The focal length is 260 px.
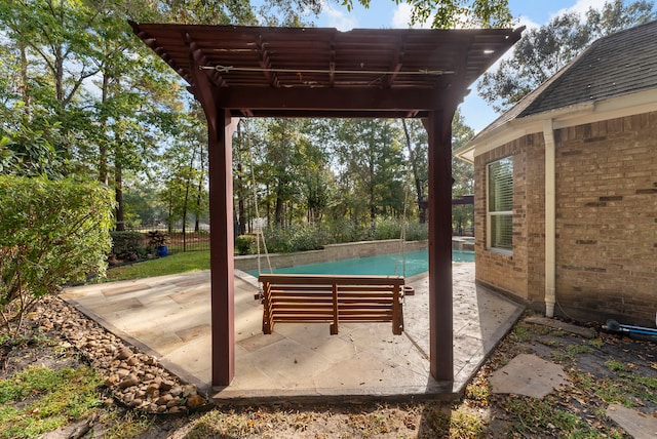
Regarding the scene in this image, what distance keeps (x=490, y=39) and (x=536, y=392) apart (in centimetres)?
304

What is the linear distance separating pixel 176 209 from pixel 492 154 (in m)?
19.1

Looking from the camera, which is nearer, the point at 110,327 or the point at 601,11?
the point at 110,327

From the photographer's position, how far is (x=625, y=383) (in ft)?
8.05

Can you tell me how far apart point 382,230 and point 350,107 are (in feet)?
37.8

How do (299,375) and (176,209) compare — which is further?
(176,209)

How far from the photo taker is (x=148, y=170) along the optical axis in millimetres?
9062

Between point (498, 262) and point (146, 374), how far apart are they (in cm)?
578

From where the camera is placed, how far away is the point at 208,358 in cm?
285

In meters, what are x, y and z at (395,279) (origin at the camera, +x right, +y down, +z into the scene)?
(0.73, 0.65, 2.76)

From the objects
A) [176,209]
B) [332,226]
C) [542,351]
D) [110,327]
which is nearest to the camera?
[542,351]

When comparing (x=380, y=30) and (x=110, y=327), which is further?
(x=110, y=327)

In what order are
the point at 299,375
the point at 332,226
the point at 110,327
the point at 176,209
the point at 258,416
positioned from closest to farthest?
the point at 258,416, the point at 299,375, the point at 110,327, the point at 332,226, the point at 176,209

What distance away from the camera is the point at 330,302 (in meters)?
2.89

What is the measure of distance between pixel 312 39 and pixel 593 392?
3.85m

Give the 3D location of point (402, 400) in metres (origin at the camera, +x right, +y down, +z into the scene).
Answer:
(0.65, 1.59, 2.24)

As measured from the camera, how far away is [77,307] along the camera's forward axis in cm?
443

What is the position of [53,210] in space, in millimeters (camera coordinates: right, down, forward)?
(-3171, -101, 2945)

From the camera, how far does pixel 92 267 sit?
3543 mm

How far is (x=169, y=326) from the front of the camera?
371cm

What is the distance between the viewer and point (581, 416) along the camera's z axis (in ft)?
6.73

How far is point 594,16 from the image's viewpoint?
13336 millimetres

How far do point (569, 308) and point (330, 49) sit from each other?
4.98m
